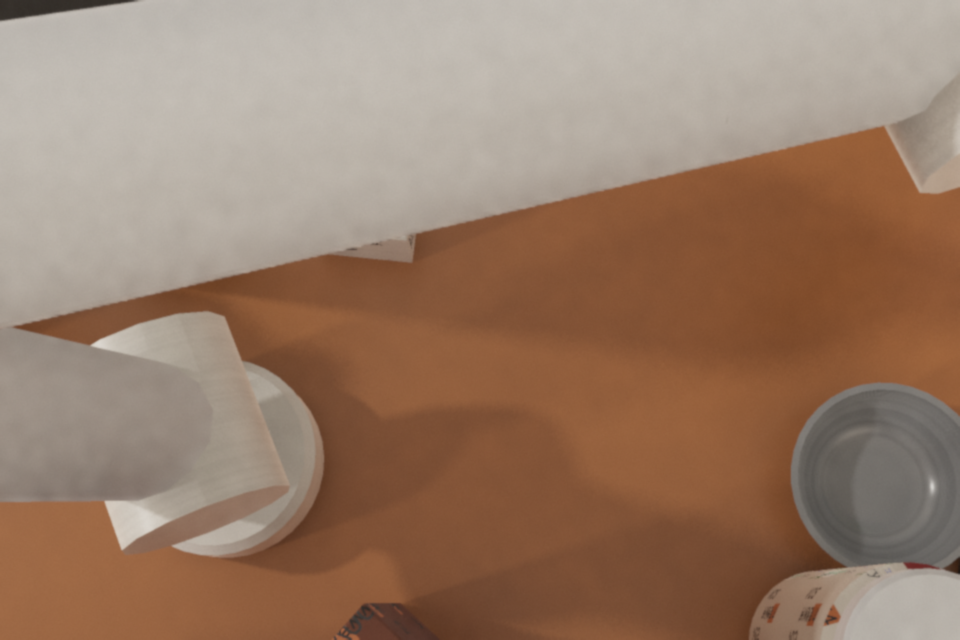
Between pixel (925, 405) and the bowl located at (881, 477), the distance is 39 millimetres.
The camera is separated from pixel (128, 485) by 393 millimetres.
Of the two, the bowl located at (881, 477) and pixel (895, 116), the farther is the bowl located at (881, 477).
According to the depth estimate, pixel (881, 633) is 398 millimetres from the camera.
